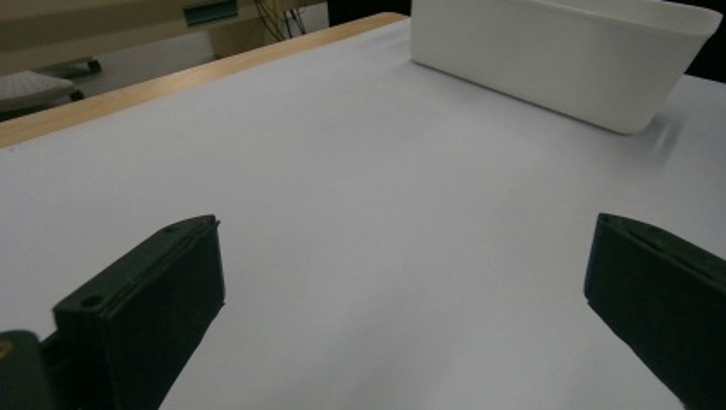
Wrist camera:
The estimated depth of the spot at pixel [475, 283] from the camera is 8.5 in.
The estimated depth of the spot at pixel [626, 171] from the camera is 12.0 in.
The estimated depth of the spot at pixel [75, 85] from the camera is 64.5 in.
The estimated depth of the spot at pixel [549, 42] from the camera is 13.4 in.
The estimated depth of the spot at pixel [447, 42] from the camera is 16.1 in.
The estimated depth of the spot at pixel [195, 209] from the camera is 10.0 in.
